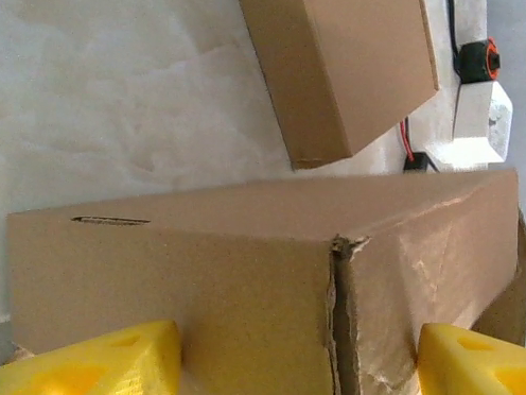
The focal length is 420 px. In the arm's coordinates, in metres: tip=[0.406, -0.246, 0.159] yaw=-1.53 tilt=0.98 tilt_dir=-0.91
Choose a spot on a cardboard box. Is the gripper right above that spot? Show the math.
Cardboard box: pixel (334, 5)
Where the gripper would land: (298, 342)
Gap right in the picture ~ 0.129 m
Gap up in the picture ~ 0.154 m
Picture right, in the arm's axes = (cos(yaw), sin(yaw)) = (cos(-1.53), sin(-1.53)) = (0.041, -0.999)
Picture up, in the arm's axes = (-sin(yaw), cos(yaw)) = (0.999, 0.041)
Move = gap right * picture right + gap up * picture up = 0.129 * (0.041, -0.999) + 0.154 * (0.999, 0.041) = (0.159, -0.123) m
Target = tip + move = (0.406, -0.246) + (0.159, -0.123) = (0.565, -0.369) m
Length of the move = sqrt(0.159**2 + (-0.123)**2) = 0.201 m
Lined up (within 0.02 m)? 0.201 >= 0.02, so no
